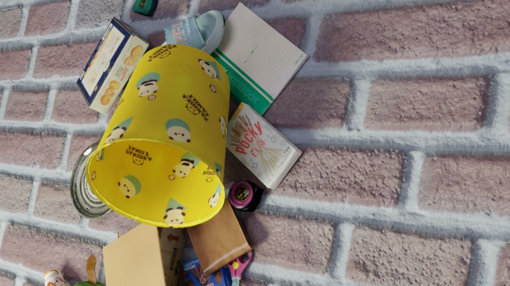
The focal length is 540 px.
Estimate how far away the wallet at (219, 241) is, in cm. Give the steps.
Edge pixels: (194, 250), (239, 224)
Actual span: about 9.5 cm
Apparent span = sqrt((239 - 194)^2 + (250 - 224)^2) = 52 px
Distance = focal length * actual span / apparent span = 540 * 9.5 / 52 = 98.7 cm
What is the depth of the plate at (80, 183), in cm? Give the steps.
Edge pixels: (87, 147), (99, 217)
Actual span: about 15.9 cm
Apparent span = sqrt((99 - 87)^2 + (217 - 147)^2) = 71 px
Distance = focal length * actual span / apparent span = 540 * 15.9 / 71 = 120.9 cm
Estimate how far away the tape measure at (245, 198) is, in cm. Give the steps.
Edge pixels: (228, 195), (262, 195)
Actual span: about 6.2 cm
Apparent span = 262 - 228 = 34 px
Distance = focal length * actual span / apparent span = 540 * 6.2 / 34 = 98.5 cm
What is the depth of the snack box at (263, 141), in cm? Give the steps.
Edge pixels: (228, 121), (288, 173)
Actual span: about 14.2 cm
Apparent span = sqrt((288 - 228)^2 + (173 - 121)^2) = 79 px
Distance = focal length * actual span / apparent span = 540 * 14.2 / 79 = 97.1 cm
